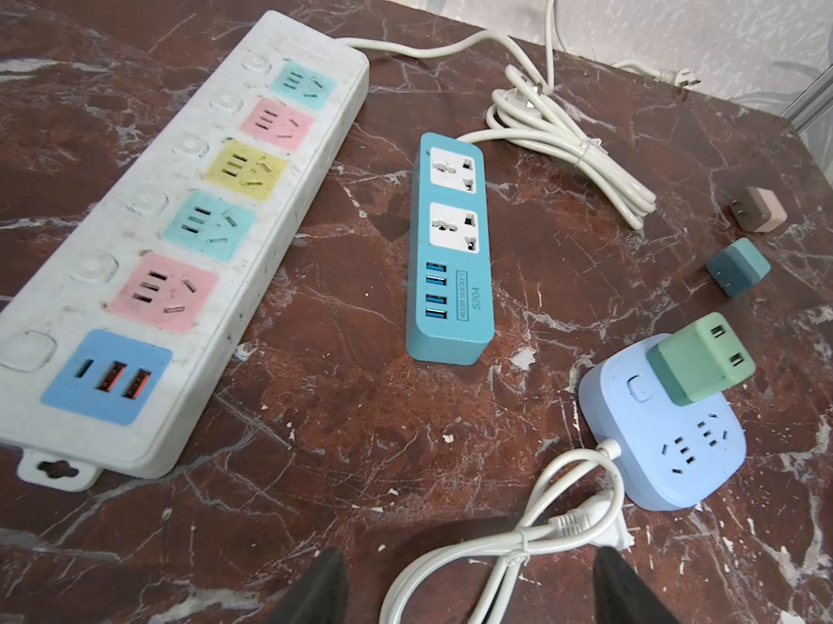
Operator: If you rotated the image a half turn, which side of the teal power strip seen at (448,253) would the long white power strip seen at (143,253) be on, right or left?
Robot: right
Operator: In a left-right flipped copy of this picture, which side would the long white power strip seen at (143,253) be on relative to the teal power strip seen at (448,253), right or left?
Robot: right
